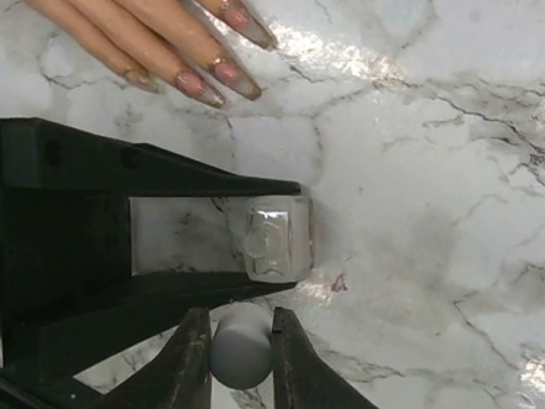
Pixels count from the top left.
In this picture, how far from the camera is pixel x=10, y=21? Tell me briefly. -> Looking through the camera, pixel x=10, y=21 is about 0.305 m away.
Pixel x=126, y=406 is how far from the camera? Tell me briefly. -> From where the picture was taken, pixel x=126, y=406 is about 0.083 m away.
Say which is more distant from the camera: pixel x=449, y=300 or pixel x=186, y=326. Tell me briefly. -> Of pixel x=449, y=300 and pixel x=186, y=326, the camera is farther from pixel x=449, y=300.
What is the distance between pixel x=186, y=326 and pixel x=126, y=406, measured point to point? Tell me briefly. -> A string stretched from pixel x=186, y=326 to pixel x=126, y=406 would measure 0.044 m.
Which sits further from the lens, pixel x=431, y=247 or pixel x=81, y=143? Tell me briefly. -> Checking pixel x=81, y=143 against pixel x=431, y=247, the farther from the camera turns out to be pixel x=431, y=247.
